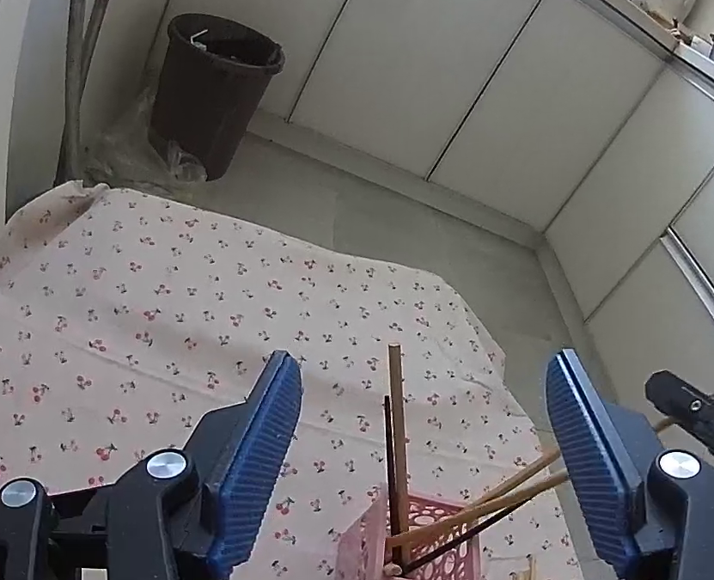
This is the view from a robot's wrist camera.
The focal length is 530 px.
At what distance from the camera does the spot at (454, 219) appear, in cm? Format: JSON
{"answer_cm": 148.6}
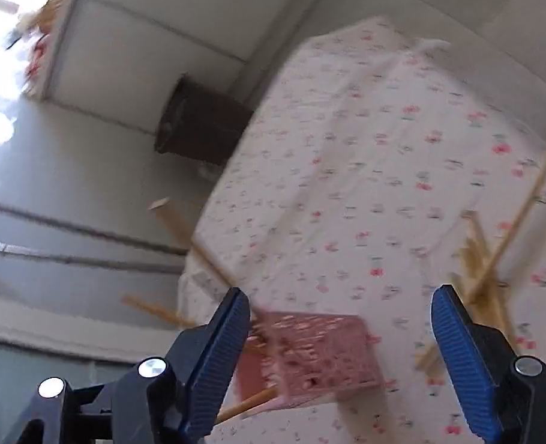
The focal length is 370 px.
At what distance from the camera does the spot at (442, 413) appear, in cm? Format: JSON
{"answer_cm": 23.0}
